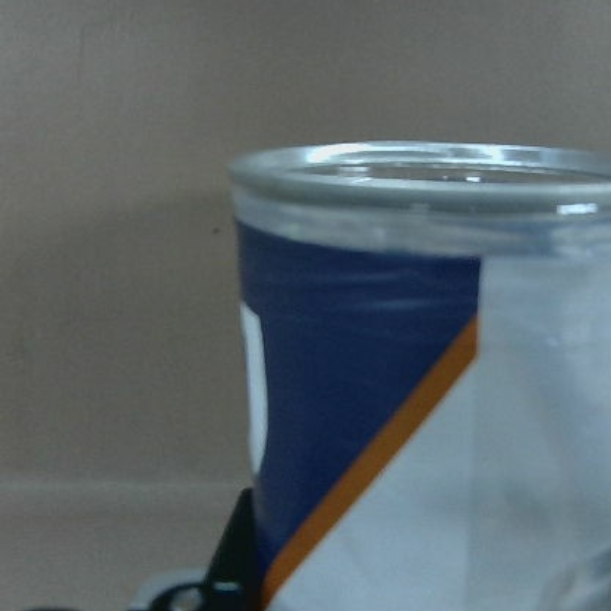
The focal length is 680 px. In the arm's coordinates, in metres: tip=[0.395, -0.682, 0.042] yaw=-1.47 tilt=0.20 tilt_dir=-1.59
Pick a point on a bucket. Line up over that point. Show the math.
Bucket: pixel (452, 302)
Where the gripper would land: (429, 519)
Offset right in the image ≈ -0.001 m
Offset up in the image ≈ 0.055 m
Image right, in the arm's axes = (cos(yaw), sin(yaw)) = (cos(-1.47), sin(-1.47)) = (0.101, -0.995)
Image up, in the arm's axes = (-sin(yaw), cos(yaw)) = (0.995, 0.101)
Move = offset right × image right + offset up × image up = -0.001 × (0.101, -0.995) + 0.055 × (0.995, 0.101) = (0.055, 0.007) m
Target = tip + move = (0.395, -0.682) + (0.055, 0.007) = (0.450, -0.675) m
Distance to move = √(0.055² + 0.007²) = 0.055 m
Lined up before moving (within 0.02 m)? 0.055 ≥ 0.02, so no
